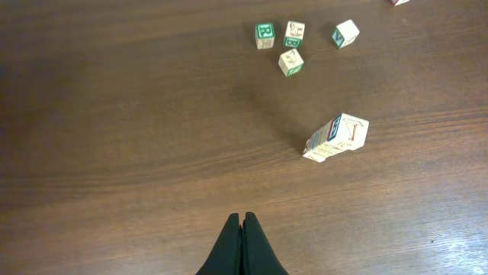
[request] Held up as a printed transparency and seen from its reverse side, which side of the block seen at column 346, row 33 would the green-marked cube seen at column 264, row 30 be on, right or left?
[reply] right
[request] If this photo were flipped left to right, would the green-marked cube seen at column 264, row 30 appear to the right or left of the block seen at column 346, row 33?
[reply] right
